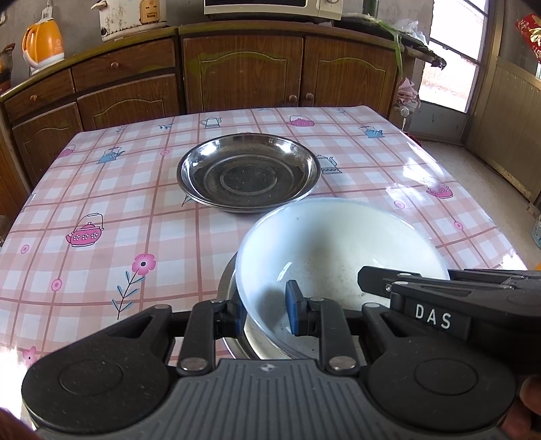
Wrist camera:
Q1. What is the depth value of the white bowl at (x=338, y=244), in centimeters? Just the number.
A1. 17.5

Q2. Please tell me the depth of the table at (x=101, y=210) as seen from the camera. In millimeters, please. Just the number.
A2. 316

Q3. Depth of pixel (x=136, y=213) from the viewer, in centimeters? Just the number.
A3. 31.5

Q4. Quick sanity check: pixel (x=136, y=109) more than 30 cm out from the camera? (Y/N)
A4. Y

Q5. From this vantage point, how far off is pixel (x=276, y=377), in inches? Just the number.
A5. 2.2

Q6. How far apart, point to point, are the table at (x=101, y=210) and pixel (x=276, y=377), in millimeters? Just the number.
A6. 369

